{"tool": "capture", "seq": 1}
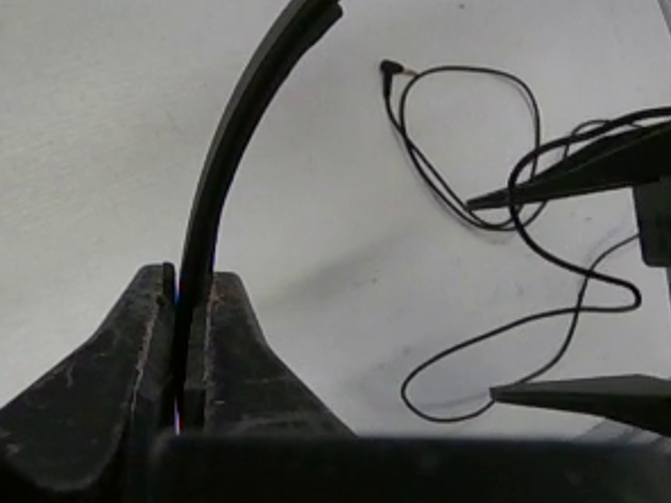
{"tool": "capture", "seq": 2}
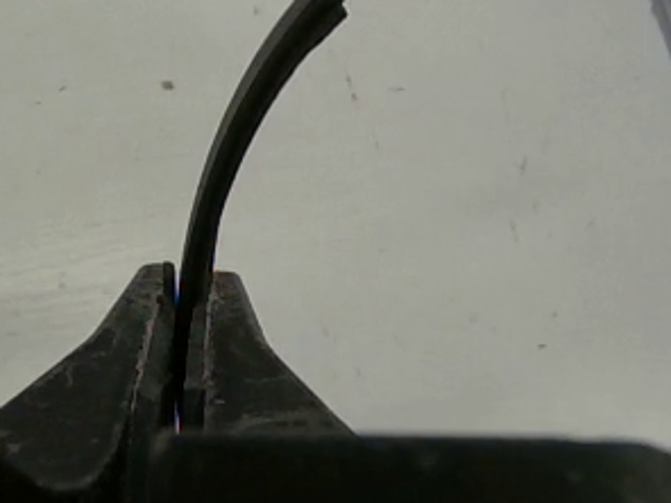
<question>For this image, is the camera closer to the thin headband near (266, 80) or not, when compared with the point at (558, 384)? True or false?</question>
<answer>True</answer>
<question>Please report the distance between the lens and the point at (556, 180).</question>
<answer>57.8 centimeters</answer>
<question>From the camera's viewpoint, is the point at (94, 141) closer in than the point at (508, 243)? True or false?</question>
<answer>True</answer>
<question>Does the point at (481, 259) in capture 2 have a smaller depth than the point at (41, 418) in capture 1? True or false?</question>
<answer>False</answer>
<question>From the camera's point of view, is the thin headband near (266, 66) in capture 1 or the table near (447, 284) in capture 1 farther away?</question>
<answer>The table</answer>
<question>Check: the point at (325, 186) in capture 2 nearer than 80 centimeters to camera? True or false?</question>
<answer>True</answer>
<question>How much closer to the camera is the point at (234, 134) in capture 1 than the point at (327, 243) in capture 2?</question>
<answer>36.1 centimeters</answer>
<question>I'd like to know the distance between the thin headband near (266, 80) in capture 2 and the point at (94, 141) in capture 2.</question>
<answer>32.7 centimeters</answer>
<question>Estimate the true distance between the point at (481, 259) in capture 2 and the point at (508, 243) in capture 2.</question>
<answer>2.4 centimeters</answer>
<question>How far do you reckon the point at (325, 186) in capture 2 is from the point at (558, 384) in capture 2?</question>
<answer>18.5 centimeters</answer>
